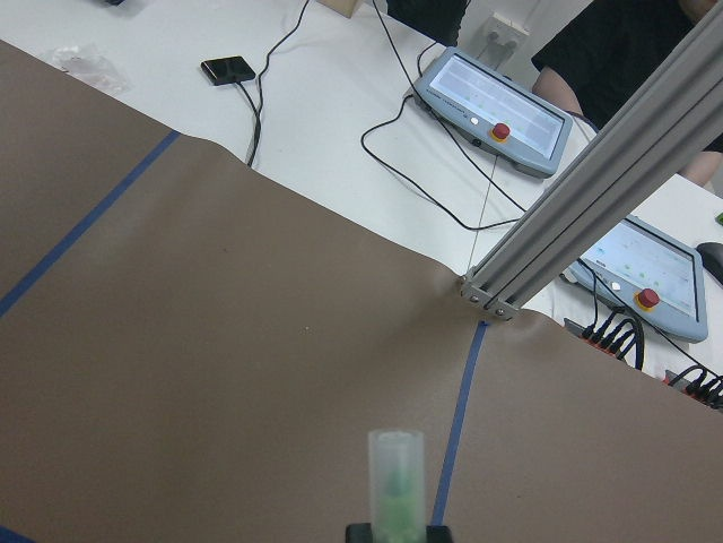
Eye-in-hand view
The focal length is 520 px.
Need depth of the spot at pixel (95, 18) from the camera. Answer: I'd estimate 80.0 centimetres.
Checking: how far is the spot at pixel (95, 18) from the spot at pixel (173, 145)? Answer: About 39.3 centimetres, straight-line.
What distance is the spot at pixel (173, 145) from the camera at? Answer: 57.4 centimetres.
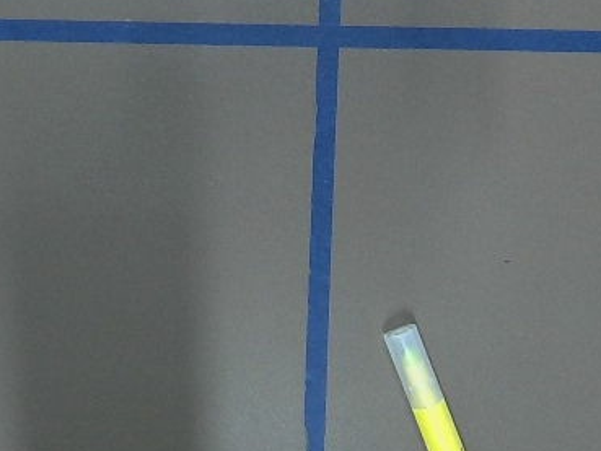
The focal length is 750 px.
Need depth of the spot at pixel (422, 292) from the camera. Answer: I'd estimate 35.6 centimetres.
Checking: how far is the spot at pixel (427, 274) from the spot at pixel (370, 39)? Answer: About 11.2 centimetres, straight-line.
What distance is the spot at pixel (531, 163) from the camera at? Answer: 35.4 centimetres.
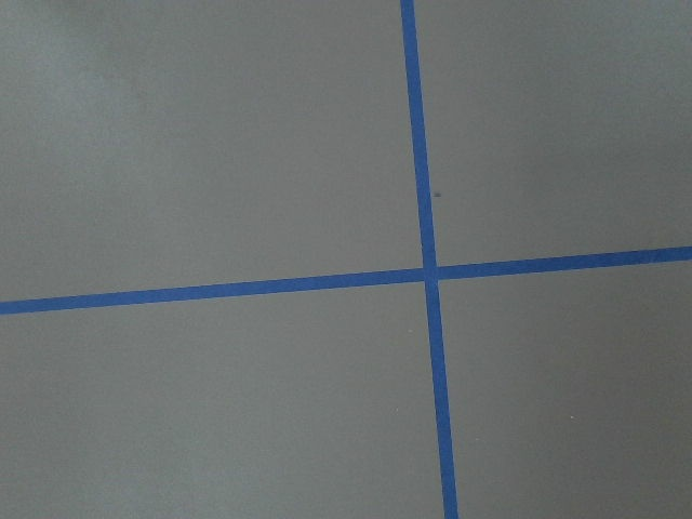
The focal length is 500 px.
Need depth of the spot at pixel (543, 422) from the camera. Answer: I'd estimate 37.3 centimetres.
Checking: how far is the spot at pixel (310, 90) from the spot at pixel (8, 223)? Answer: About 26.9 centimetres, straight-line.
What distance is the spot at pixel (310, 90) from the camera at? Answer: 39.1 centimetres.
